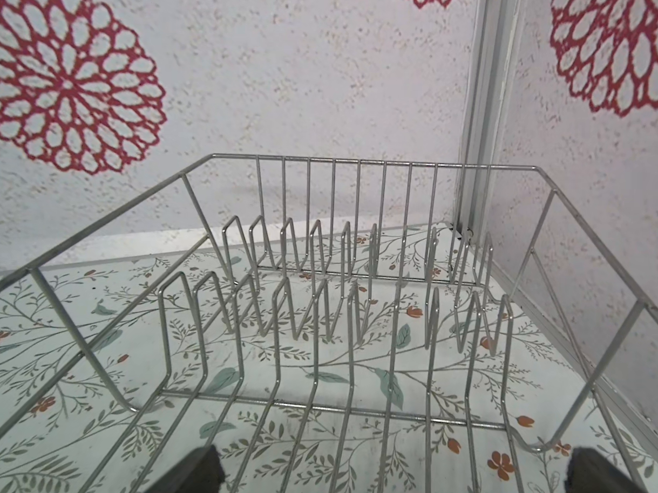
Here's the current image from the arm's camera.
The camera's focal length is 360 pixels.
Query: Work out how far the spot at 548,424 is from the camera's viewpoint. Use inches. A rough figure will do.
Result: 9 inches.
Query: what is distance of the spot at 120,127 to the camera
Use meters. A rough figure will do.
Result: 0.45 meters.
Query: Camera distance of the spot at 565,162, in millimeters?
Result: 345 millimeters.
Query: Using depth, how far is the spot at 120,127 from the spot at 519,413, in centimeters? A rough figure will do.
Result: 48 centimeters.
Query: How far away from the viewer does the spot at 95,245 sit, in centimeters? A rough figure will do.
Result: 50 centimeters.
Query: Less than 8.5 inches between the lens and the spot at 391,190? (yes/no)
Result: No.
